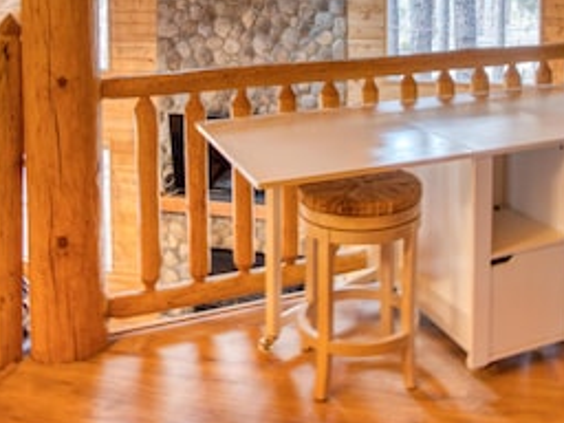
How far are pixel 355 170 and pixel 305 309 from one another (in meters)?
0.80

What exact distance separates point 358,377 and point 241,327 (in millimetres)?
532

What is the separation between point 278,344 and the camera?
309 centimetres

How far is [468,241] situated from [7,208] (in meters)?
1.44

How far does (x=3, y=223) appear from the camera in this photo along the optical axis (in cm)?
287

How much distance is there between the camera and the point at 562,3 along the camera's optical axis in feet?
23.8

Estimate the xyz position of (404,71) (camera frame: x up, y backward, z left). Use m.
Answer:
(0.53, -3.37, -0.46)

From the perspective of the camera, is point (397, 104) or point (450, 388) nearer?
point (450, 388)

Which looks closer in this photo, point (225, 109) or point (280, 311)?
point (280, 311)

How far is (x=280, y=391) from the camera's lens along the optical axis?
279cm

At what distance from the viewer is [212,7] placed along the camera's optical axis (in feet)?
25.9

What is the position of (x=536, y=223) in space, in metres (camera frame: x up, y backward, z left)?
(-0.03, -3.01, -0.83)

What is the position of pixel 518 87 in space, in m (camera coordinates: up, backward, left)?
(0.50, -3.64, -0.95)

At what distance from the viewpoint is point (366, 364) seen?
298cm

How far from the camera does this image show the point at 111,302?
3.12 m

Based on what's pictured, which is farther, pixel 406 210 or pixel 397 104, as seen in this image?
pixel 397 104

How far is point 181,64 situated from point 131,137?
928 mm

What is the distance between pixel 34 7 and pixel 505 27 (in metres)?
5.54

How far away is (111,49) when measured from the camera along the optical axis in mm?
8251

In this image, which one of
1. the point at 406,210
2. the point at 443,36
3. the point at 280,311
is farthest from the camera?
the point at 443,36

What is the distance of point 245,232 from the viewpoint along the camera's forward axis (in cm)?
330

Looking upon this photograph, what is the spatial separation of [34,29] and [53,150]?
0.39 metres

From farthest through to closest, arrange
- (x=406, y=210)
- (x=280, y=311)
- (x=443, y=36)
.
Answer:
1. (x=443, y=36)
2. (x=280, y=311)
3. (x=406, y=210)
